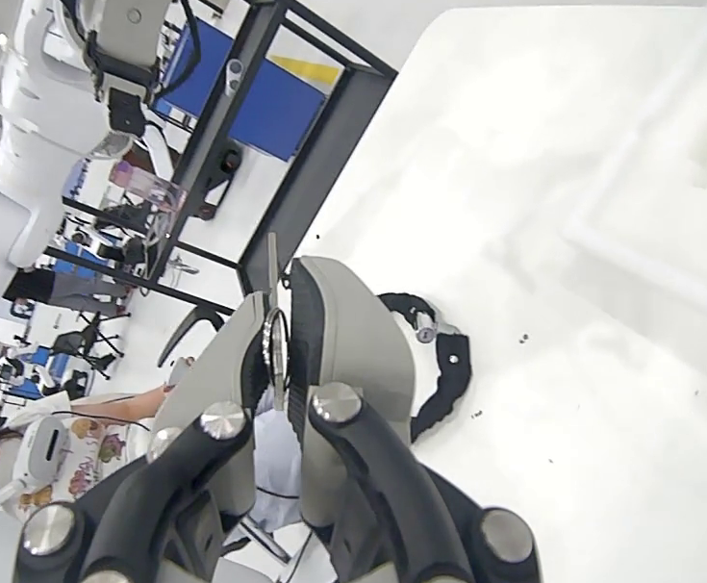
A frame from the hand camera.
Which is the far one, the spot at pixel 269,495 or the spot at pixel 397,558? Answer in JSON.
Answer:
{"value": "spot at pixel 269,495"}
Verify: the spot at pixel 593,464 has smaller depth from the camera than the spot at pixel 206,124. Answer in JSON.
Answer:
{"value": true}
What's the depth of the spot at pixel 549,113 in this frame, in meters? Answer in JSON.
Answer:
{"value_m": 0.490}
